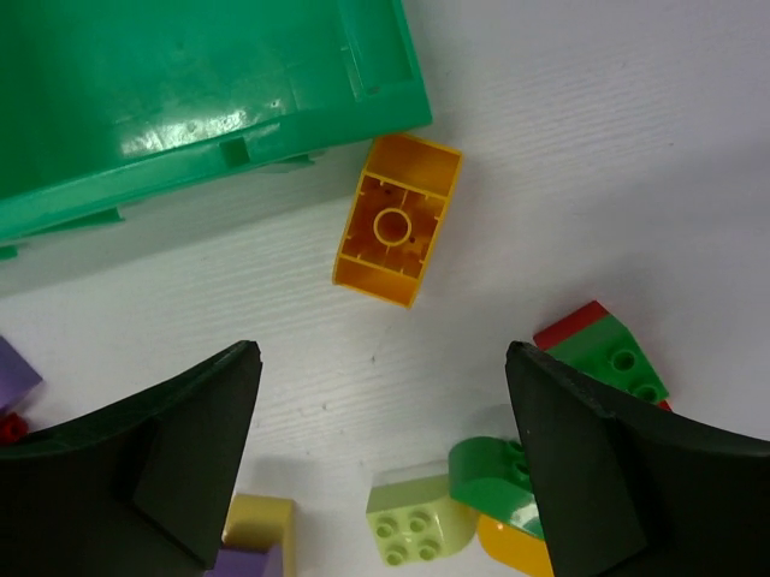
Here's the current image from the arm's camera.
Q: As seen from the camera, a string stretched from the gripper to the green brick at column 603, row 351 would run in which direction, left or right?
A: right
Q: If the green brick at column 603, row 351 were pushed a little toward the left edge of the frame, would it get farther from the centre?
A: no
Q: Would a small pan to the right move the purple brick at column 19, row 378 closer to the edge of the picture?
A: yes
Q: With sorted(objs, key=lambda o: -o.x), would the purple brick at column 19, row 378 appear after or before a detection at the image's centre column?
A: after
